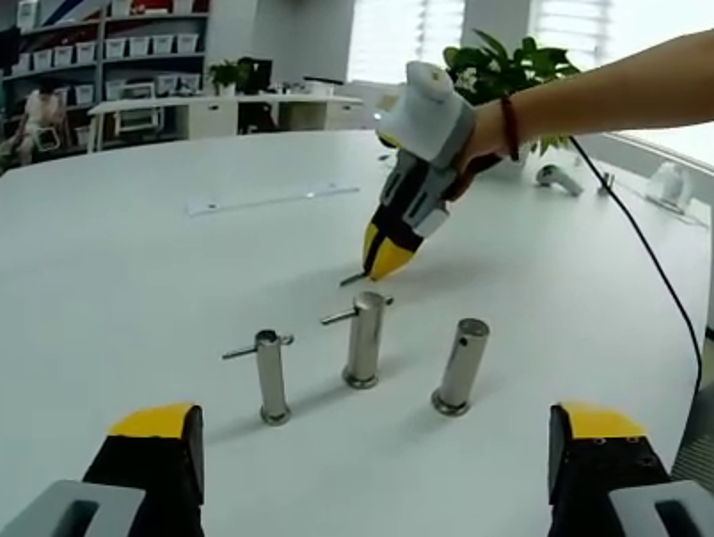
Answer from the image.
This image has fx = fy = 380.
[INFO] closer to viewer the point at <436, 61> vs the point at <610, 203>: The point at <610, 203>.
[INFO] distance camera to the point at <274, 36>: 4.64 meters.
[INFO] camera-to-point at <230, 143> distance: 0.96 meters.
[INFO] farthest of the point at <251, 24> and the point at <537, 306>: The point at <251, 24>.
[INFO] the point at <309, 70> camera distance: 4.59 meters.
